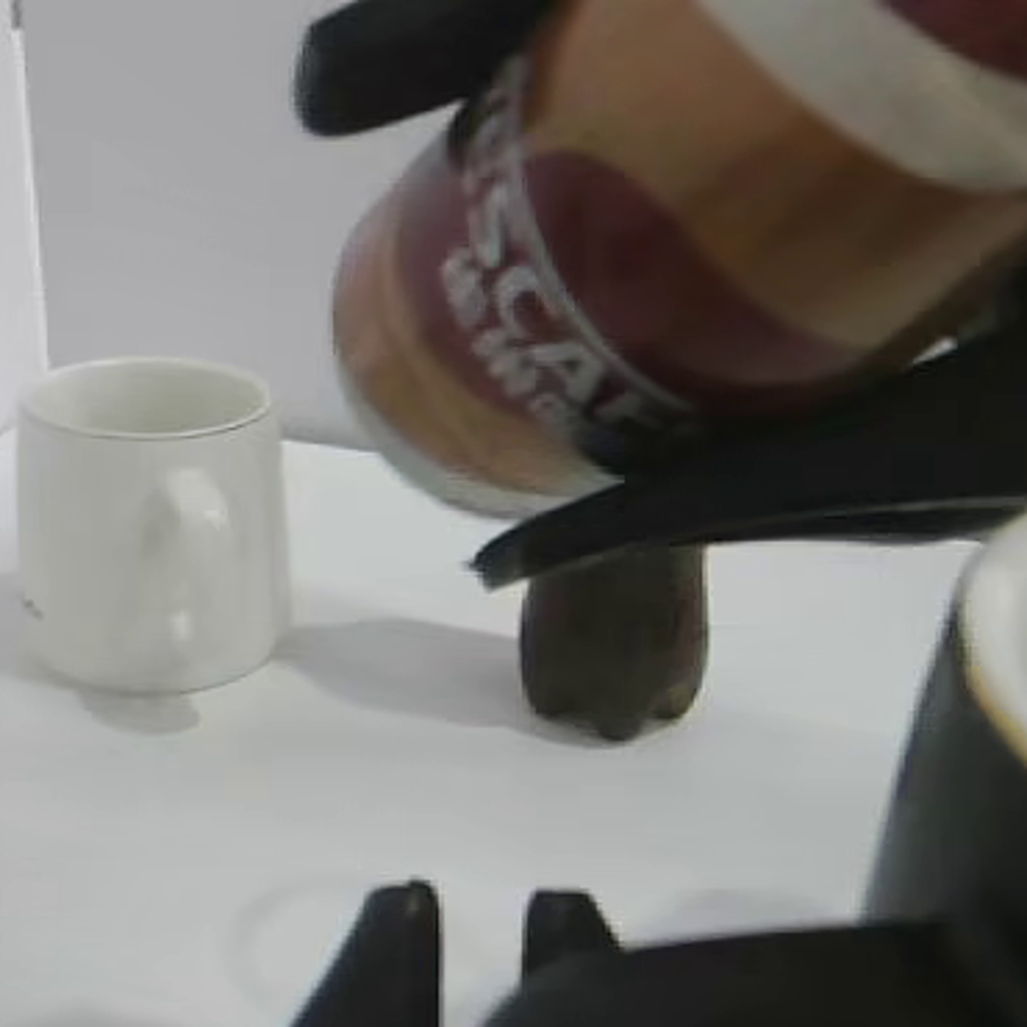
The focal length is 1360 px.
Input: Does a leftward nudge carry the white mug toward the centre or away from the centre of the image?
Output: away from the centre
Input: If the white mug were pushed sideways toward the image's nearest edge, would it go left or right?
Output: left
